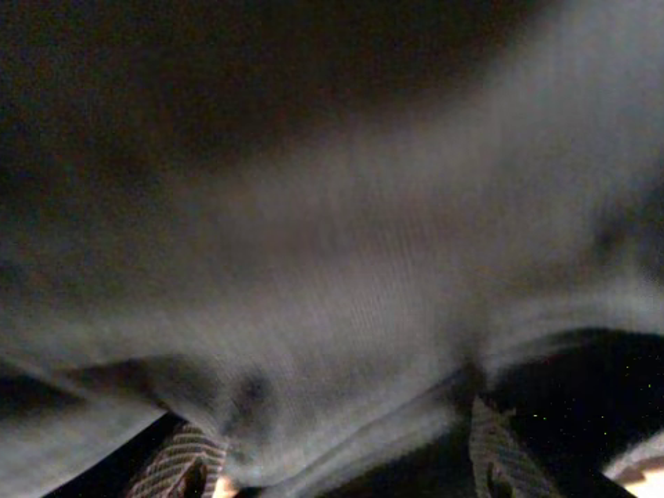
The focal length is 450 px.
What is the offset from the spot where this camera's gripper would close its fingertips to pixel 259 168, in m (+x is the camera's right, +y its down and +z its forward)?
(-0.013, -0.045, -0.035)

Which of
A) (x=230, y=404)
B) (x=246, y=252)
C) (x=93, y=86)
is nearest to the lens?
(x=93, y=86)

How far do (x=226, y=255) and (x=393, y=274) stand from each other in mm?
29

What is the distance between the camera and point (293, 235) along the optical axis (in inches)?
2.77

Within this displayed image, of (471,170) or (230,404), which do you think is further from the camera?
(230,404)

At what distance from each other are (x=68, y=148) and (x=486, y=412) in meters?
0.08

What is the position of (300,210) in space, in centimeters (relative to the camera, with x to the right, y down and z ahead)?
(-0.5, -0.6, 6.7)

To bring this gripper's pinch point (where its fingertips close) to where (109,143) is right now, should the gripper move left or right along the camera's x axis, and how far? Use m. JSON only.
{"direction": "left", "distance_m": 0.030}

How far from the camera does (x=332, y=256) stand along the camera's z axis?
7.5 cm

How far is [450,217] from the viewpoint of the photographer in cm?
7.1

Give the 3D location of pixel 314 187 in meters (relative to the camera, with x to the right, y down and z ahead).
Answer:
(-0.002, -0.009, 0.064)

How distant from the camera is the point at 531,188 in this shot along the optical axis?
6.8 cm

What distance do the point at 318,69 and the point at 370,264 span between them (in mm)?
36

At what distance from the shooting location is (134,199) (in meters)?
0.06

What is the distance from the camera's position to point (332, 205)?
67 mm

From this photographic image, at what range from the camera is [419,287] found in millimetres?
83

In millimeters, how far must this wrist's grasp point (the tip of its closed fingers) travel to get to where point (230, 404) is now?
27

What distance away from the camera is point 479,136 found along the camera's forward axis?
0.197 ft

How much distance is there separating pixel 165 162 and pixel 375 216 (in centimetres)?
3.1

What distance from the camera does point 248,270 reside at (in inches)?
2.93

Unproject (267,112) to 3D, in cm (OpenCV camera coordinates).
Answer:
(-0.8, -1.6, 5.4)

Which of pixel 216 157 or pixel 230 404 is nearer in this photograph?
pixel 216 157

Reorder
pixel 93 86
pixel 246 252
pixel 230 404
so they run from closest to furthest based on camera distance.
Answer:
pixel 93 86 → pixel 246 252 → pixel 230 404

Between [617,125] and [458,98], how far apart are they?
2.5 cm

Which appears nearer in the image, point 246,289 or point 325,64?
point 325,64
